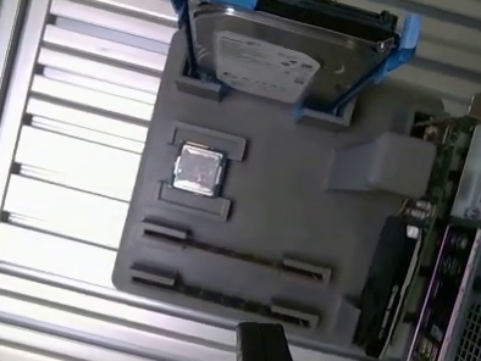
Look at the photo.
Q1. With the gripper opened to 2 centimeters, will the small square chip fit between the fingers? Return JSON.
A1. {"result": false}

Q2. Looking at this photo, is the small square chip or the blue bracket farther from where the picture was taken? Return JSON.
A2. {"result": "small square chip"}

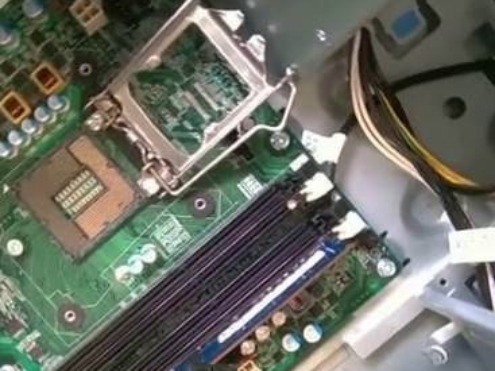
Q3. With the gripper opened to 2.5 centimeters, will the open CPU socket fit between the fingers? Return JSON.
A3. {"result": false}

